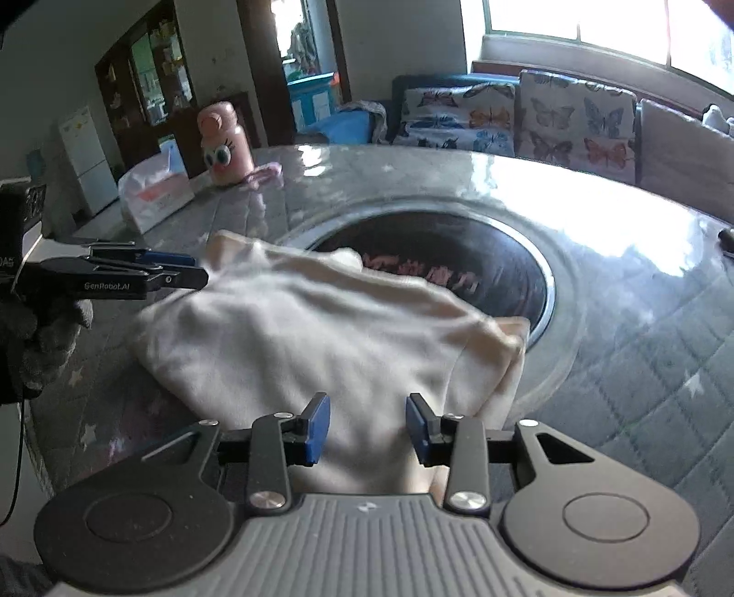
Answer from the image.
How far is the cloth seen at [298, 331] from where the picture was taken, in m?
About 0.219 meters
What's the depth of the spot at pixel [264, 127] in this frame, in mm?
About 2403 millimeters
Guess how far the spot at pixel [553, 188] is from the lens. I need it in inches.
About 15.5 inches
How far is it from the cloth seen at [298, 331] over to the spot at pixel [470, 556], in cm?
About 19.0 centimeters
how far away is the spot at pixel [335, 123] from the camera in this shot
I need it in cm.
About 141.0 centimeters
